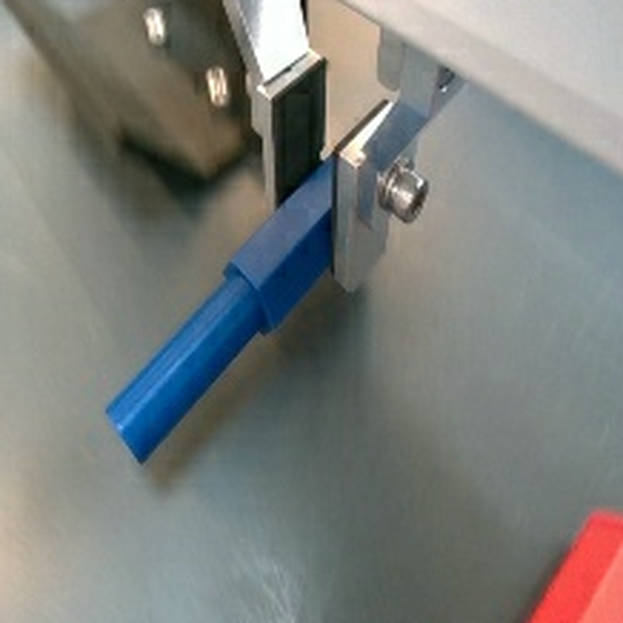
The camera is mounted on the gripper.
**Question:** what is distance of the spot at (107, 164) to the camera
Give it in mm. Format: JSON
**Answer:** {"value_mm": 191}

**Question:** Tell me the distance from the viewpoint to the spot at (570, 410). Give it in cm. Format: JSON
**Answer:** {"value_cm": 14.2}

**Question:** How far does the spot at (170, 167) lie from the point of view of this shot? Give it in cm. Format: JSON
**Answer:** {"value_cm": 19.0}

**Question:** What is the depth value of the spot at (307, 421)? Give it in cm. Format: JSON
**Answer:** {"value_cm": 14.1}

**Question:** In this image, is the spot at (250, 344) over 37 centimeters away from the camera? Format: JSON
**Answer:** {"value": false}

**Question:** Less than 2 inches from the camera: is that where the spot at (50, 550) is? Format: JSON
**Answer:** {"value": false}

